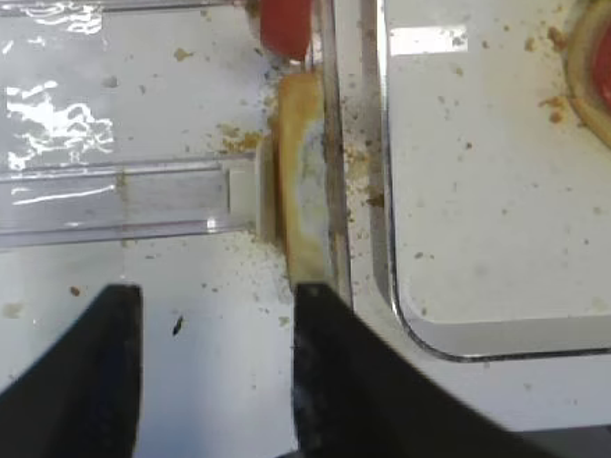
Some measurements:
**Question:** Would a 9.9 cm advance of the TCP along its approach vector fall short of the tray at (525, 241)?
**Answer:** Yes

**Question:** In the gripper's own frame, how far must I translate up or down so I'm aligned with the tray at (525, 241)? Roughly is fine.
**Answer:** You'd move 7 cm down.

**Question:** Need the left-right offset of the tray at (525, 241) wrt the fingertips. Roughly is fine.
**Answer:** Looks like 14 cm right.

